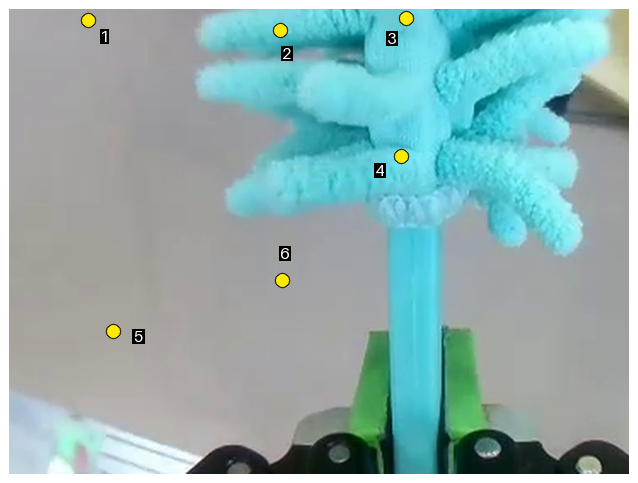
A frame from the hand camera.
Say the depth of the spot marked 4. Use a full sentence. In this image, the depth of the spot marked 4 is roughly 9.8 cm.
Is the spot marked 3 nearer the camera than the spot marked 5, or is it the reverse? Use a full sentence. Depth-wise, of the spot marked 3 and the spot marked 5, the nearer is the spot marked 3.
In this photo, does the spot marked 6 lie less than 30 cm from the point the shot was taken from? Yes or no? no
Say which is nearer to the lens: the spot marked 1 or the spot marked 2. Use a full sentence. Weighing the spot marked 1 against the spot marked 2 for camera distance, the nearer is the spot marked 2.
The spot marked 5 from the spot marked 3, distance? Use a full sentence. The 3D distance between the spot marked 5 and the spot marked 3 comes to 49.0 cm.
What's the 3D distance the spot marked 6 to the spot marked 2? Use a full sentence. A straight line from the spot marked 6 to the spot marked 2 would be 43.9 cm long.
